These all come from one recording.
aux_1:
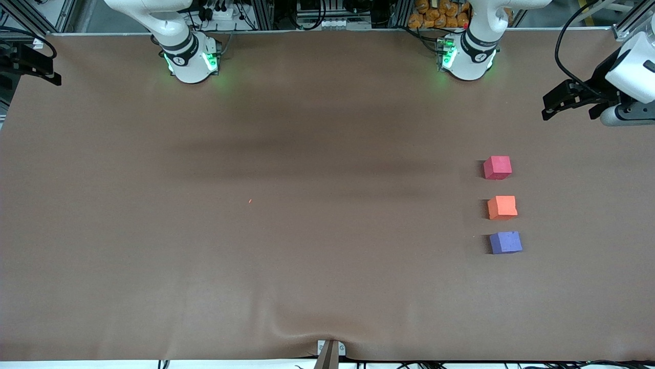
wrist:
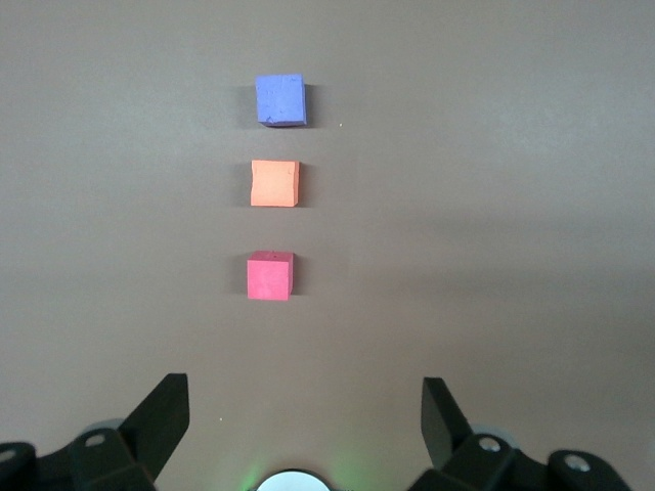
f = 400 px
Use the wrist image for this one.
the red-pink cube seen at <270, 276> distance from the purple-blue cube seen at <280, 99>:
24.3 cm
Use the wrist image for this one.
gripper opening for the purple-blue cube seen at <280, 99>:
6.5 cm
